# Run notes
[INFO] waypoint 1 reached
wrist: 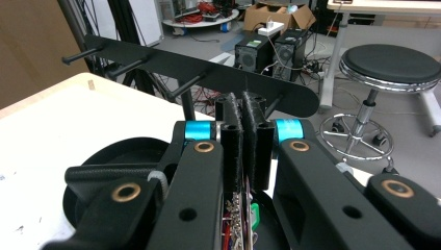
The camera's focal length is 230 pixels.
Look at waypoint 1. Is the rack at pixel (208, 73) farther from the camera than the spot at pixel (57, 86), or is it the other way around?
I think the spot at pixel (57, 86).
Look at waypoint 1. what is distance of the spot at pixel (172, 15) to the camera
Roughly 105.9 in.
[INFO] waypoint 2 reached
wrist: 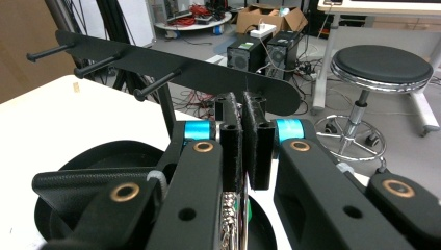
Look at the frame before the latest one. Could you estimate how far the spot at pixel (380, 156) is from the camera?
Maybe 41.3 in.
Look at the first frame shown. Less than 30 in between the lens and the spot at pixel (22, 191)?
Yep
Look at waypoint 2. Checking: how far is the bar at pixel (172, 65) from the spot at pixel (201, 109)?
Close to 56.2 in.
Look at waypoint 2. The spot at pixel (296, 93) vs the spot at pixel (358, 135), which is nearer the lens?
The spot at pixel (296, 93), it seems.
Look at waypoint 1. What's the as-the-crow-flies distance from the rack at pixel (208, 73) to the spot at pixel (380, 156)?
About 46.0 in, straight-line.
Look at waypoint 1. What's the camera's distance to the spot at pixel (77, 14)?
Maybe 63.8 in.
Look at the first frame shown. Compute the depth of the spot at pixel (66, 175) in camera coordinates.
It's roughly 8.8 in from the lens.
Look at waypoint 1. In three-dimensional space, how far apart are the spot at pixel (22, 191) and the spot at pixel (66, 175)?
7.0 in or so.
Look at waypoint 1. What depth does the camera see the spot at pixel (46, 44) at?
It's 60.5 in away.
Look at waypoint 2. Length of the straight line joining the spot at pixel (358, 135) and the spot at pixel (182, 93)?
About 48.3 in.
